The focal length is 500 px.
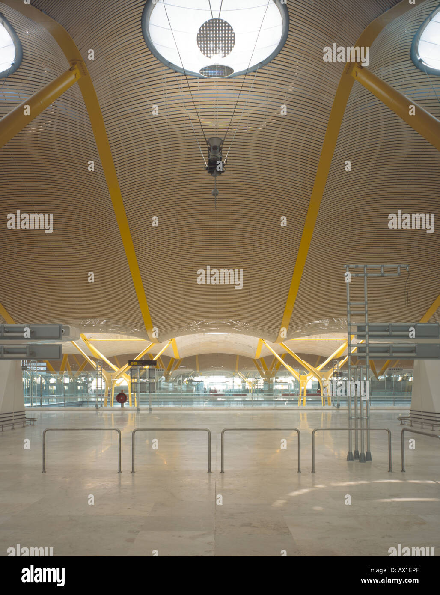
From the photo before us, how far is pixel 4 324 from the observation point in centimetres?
1182

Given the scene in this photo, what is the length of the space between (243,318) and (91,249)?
10904mm

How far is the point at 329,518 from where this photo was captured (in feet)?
22.5

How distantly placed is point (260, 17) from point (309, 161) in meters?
5.07

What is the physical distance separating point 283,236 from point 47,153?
961 cm

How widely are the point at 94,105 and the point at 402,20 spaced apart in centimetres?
921

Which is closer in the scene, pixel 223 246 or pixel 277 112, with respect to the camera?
pixel 277 112

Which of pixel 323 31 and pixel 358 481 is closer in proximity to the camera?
pixel 358 481

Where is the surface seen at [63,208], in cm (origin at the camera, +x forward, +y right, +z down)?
(1927, -599, -341)

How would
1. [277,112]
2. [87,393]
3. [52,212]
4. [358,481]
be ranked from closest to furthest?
[358,481], [277,112], [52,212], [87,393]

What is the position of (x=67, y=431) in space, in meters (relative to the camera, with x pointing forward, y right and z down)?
(18.80, -5.70, 5.03)

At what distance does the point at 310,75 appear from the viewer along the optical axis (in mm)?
14945

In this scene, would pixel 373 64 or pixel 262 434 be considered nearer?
pixel 373 64

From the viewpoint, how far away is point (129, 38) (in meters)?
13.9

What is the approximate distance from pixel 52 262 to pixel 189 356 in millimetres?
49891

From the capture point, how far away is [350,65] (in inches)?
533

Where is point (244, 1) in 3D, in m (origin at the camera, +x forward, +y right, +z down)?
(13.91, 0.68, -8.20)

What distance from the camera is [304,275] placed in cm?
2298

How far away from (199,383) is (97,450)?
24174 mm

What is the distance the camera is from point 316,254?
71.1ft

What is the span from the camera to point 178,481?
9422 millimetres

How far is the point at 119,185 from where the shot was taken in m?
18.5

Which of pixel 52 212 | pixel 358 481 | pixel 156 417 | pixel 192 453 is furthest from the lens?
pixel 156 417
